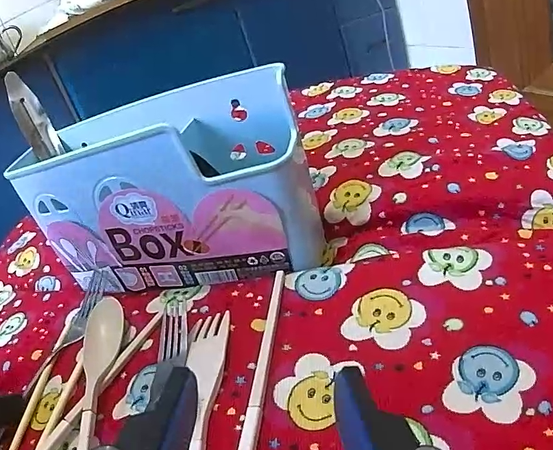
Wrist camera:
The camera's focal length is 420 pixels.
Which object has the greater depth, the spot at (510, 380) or the spot at (105, 436)? The spot at (105, 436)
Say whether the spot at (373, 333) is located less than 50 cm from the camera that shot this. Answer yes or no. Yes
Could you tell me how far apart the spot at (349, 204) and the spot at (332, 301) really are? In cm, please. 9.2 cm
More than 10 cm between the camera and the spot at (458, 223)? Answer yes or no. Yes
